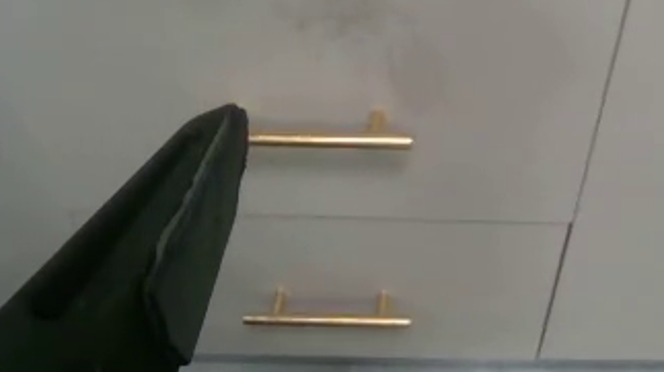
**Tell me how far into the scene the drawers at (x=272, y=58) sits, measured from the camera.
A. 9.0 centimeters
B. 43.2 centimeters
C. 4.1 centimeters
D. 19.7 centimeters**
B

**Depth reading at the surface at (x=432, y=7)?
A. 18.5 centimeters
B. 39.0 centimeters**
B

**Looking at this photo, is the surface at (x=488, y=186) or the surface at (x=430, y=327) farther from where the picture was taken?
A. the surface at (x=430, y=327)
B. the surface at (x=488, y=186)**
A

